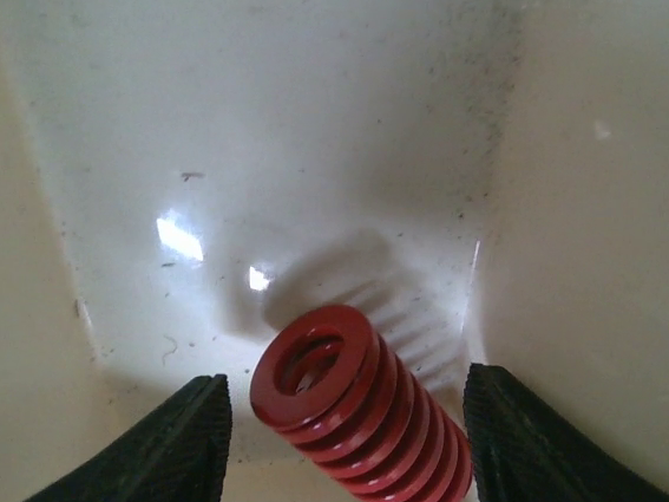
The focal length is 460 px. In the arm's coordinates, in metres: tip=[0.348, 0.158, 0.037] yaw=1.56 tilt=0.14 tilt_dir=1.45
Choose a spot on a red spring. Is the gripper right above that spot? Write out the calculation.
Red spring: at (333, 389)
Where the gripper would land: (340, 392)
Error right in the image ~ -0.002 m
Error up in the image ~ 0.008 m
Image right, in the arm's axes = (cos(yaw), sin(yaw)) = (cos(1.56), sin(1.56)) = (0.011, 1.000)
Image up, in the arm's axes = (-sin(yaw), cos(yaw)) = (-1.000, 0.011)
Move = error right * image right + error up * image up = -0.002 * (0.011, 1.000) + 0.008 * (-1.000, 0.011) = (-0.008, -0.002) m
Target = tip + move = (0.348, 0.158) + (-0.008, -0.002) = (0.340, 0.156) m
Length of the move = sqrt((-0.008)**2 + (-0.002)**2) = 0.008 m
Lined up (within 0.02 m)? 0.008 < 0.02, so yes
